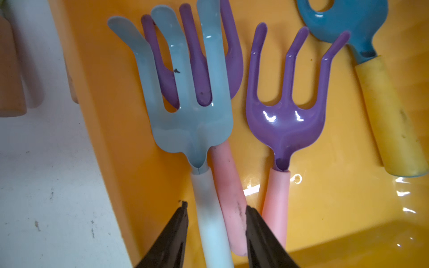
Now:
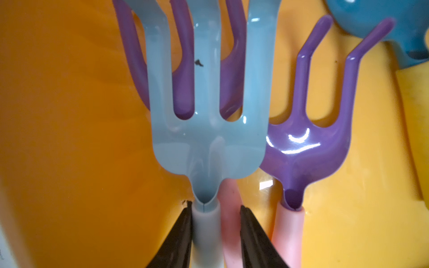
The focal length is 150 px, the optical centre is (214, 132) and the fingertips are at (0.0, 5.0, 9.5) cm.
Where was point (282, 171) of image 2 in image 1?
[274, 143]
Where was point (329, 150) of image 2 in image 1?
[310, 126]
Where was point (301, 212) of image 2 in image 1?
[288, 172]
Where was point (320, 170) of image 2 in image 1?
[303, 141]
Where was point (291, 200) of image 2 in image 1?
[280, 164]
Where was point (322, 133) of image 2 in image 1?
[304, 114]
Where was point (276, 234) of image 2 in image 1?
[269, 190]
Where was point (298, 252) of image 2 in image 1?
[286, 202]
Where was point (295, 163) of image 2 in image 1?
[284, 136]
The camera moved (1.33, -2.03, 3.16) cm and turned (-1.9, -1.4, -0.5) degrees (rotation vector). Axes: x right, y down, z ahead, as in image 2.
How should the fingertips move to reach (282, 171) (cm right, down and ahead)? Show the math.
Match in image 1: (274, 143)
Lens distortion: small
Without the rotation = (274, 143) rotated by (1.9, 1.4, 0.5) degrees = (278, 139)
Shift in y = 139 - 171 = -32 px
Pixels from centre = 139 - 132 = 7 px
Depth = (focal length × move down - pixels from centre × move ahead) / shift = (150 × (-2.03) - 7 × 3.16) / (-32) = (-304.5 - 22.12) / (-32) = -326.62 / (-32) = 10.2 cm
Right of the camera ≈ 4.6 cm
Down from the camera ≈ 2.5 cm
Offset = (right, down, depth) - fingertips = (4.6, 2.5, 10.2) - (0.0, 5.0, 9.5) = (4.6, -2.5, 0.7) cm
Would the fingertips close on that exact spot? no
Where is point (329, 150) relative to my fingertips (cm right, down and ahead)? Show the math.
Match in image 1: (310, 126)
Lens distortion: small
Without the rotation = (310, 126) rotated by (1.9, 1.4, 0.5) degrees = (316, 122)
Shift in y = 122 - 150 = -28 px
Pixels from centre = 122 - 132 = -10 px
Depth = (focal length × move down - pixels from centre × move ahead) / shift = (150 × (-2.03) - (-10) × 3.16) / (-28) = (-304.5 - (-31.6)) / (-28) = -272.9 / (-28) = 9.7 cm
Right of the camera = (x - centre x) × depth / focal length = (329 - 214) × 9.7 / 150 = 7.4 cm
Down from the camera = (y - centre y) × depth / focal length = (150 - 132) × 9.7 / 150 = 1.2 cm
Offset = (right, down, depth) - fingertips = (7.4, 1.2, 9.7) - (0.0, 5.0, 9.5) = (7.4, -3.8, 0.2) cm
Would the fingertips close on that exact spot? no
